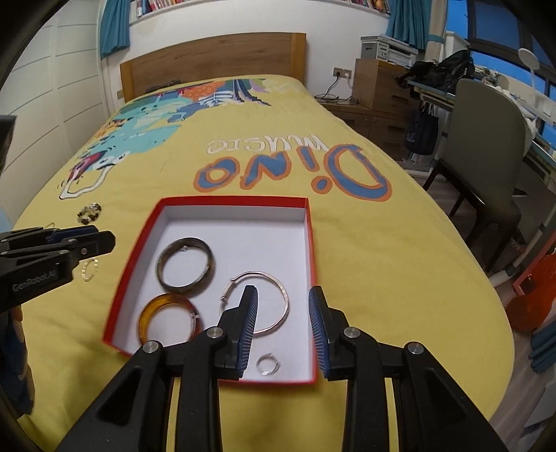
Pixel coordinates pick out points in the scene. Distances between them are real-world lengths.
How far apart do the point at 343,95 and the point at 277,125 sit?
143.9 cm

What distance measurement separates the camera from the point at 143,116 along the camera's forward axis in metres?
0.846

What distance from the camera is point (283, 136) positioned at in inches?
19.95

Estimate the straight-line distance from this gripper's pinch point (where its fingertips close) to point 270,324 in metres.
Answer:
0.083

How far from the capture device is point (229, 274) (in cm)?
23.2

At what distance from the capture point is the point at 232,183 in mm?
345

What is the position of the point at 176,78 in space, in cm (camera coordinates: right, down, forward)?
(-85.7, -127.7, 120.4)

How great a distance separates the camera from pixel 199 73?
1224 mm

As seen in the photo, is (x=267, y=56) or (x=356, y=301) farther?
(x=267, y=56)

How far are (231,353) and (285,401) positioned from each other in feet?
0.381

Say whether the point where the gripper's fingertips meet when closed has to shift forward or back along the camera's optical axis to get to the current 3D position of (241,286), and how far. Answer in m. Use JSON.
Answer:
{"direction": "forward", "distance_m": 0.093}

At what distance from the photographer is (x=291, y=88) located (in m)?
1.071

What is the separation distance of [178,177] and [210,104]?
77.5cm

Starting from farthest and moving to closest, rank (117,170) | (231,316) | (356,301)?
(117,170), (356,301), (231,316)

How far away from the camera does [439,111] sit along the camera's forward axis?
1.122m

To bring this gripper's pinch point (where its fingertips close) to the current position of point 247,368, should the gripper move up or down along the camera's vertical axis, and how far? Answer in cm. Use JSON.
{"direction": "down", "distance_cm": 8.2}

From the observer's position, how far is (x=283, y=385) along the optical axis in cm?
14.4

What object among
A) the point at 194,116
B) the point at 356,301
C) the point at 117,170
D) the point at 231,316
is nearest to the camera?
the point at 231,316

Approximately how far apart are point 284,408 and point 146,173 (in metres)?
0.472

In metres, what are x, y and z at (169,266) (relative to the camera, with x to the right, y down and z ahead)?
(-0.137, 0.036, 0.234)

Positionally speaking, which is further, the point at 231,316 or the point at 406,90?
the point at 406,90

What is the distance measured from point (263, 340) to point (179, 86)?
1637 mm

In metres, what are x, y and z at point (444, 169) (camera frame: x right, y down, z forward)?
(0.739, -0.307, 0.733)

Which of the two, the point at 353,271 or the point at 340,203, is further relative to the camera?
the point at 340,203

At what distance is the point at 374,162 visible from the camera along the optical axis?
0.432 m

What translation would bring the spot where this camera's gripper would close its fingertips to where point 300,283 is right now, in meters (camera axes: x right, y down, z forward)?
(0.018, 0.013, 0.096)

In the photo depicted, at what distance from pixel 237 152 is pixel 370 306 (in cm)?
38.8
